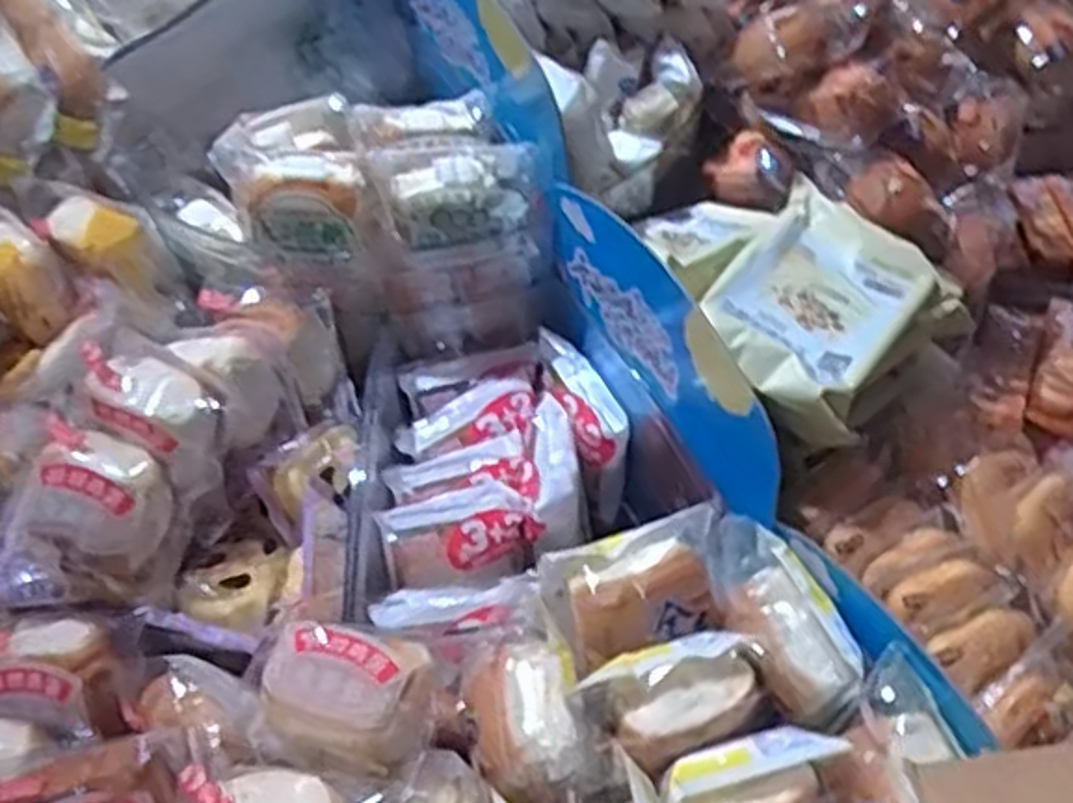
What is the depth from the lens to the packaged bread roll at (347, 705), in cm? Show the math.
Opposite edges: (258, 690), (436, 690)
Real span across the line of sight ~ 9.9 cm
Span in pixels = 436 - 258 = 178 px
Focal length ~ 1120 px
Distance = focal length * real span / span in pixels = 1120 * 9.9 / 178 = 62.3 cm
